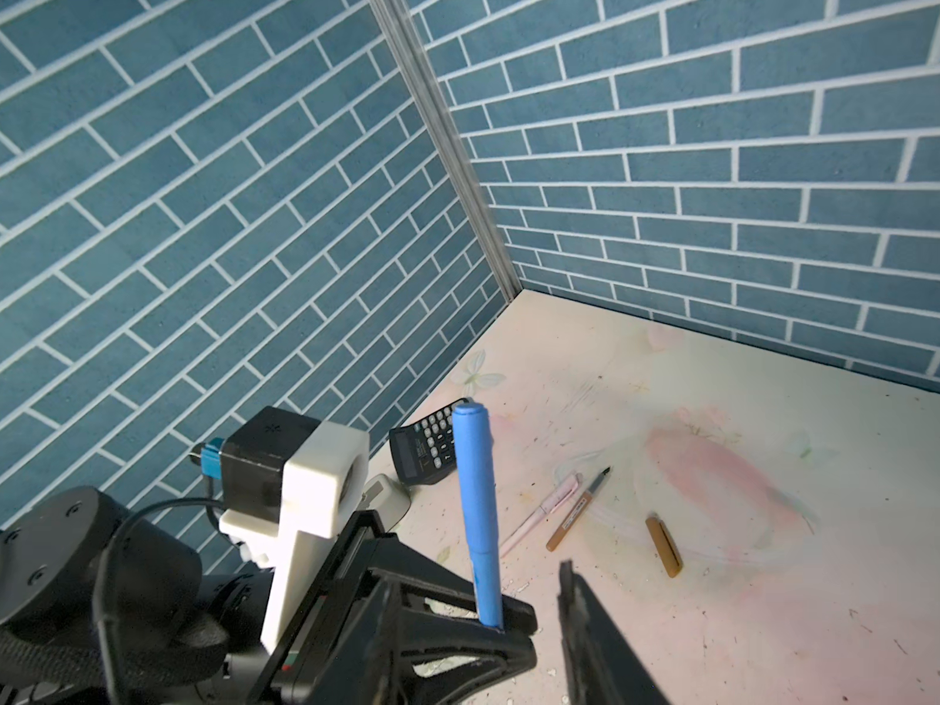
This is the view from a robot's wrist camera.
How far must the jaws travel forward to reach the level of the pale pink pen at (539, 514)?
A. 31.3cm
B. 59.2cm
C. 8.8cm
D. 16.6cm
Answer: A
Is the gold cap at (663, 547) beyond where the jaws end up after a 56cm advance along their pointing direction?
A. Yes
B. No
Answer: B
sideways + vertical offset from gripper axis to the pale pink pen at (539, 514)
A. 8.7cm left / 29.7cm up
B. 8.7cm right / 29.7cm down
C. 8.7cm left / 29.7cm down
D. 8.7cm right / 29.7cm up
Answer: B
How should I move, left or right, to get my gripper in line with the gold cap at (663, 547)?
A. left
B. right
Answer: B
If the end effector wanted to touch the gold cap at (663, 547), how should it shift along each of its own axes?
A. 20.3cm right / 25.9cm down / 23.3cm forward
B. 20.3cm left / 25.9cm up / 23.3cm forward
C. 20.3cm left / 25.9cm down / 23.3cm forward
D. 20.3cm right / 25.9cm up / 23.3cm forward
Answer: A
